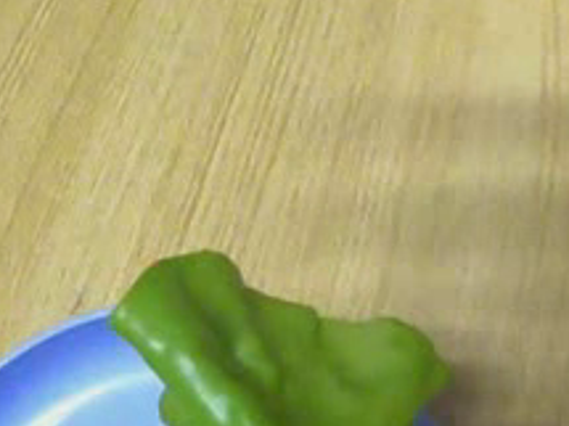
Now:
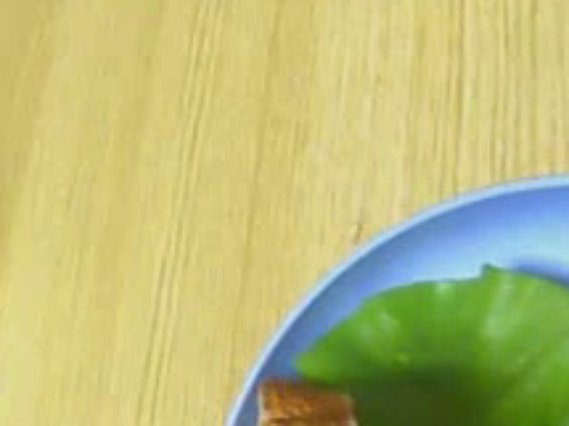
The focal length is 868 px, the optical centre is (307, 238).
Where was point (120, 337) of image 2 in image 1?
out of view
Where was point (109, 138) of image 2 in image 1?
out of view
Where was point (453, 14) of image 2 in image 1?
[204, 143]
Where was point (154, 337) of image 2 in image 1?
out of view
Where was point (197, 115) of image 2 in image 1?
out of view
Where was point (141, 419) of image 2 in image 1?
out of view
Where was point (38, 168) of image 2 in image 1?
out of view
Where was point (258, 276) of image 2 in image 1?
out of view
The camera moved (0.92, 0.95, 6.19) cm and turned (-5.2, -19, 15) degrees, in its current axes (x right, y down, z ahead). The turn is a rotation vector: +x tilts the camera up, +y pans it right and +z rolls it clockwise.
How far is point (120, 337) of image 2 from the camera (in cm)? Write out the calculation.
In image 1: out of view, so can't triangulate
Depth ≈ 34.9 cm
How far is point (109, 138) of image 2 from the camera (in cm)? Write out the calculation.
In image 1: out of view, so can't triangulate
Depth ≈ 39.2 cm
